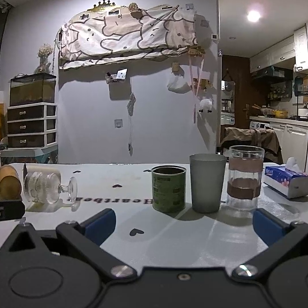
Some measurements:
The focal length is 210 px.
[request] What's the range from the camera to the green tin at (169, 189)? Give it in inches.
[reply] ~16.2 inches
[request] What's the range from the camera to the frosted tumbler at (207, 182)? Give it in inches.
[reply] ~15.5 inches
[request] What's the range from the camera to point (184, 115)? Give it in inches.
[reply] ~53.6 inches
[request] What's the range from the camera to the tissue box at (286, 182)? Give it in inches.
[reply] ~16.8 inches
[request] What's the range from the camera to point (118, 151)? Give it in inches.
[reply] ~56.4 inches
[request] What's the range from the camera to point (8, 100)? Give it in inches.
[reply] ~54.8 inches
